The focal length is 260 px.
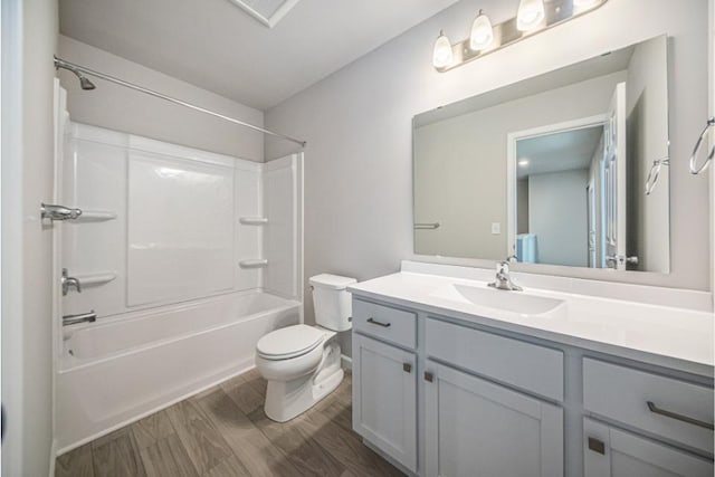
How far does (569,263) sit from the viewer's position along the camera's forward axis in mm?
1212

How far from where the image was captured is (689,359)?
62 centimetres

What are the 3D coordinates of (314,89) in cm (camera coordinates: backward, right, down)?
(-231, -38, -132)

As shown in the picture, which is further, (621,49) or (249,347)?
(249,347)

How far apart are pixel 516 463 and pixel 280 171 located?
2.60 metres

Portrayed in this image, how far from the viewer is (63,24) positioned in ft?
5.51

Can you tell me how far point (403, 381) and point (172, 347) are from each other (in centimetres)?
152

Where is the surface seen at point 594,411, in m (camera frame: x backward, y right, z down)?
(-0.73, 0.66, 0.48)

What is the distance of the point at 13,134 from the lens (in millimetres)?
507

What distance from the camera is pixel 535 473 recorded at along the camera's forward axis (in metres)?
0.82

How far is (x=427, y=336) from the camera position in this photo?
3.48ft

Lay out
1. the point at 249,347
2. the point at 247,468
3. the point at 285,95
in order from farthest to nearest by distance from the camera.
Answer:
the point at 285,95, the point at 249,347, the point at 247,468

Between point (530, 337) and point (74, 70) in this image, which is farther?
point (74, 70)

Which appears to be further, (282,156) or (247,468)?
(282,156)

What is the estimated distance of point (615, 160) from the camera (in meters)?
1.09

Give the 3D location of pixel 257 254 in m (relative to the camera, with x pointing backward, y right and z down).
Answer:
(-2.83, -1.09, 0.17)

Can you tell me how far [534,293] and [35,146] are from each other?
6.29ft

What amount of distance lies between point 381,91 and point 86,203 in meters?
2.24

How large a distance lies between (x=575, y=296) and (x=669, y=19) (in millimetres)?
1118

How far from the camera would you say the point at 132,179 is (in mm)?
2041

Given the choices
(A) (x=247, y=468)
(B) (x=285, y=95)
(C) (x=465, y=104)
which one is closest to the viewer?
(A) (x=247, y=468)

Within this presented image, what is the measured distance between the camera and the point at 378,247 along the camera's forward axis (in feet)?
6.21

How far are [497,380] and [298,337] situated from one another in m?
1.18
